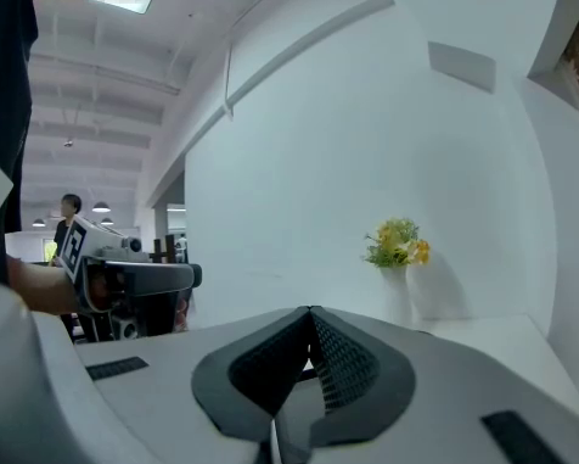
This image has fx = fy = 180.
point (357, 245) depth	65.4 centimetres.
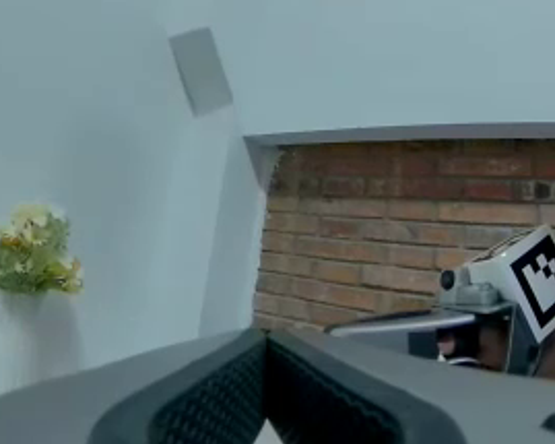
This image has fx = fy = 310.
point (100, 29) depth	55.0 centimetres.
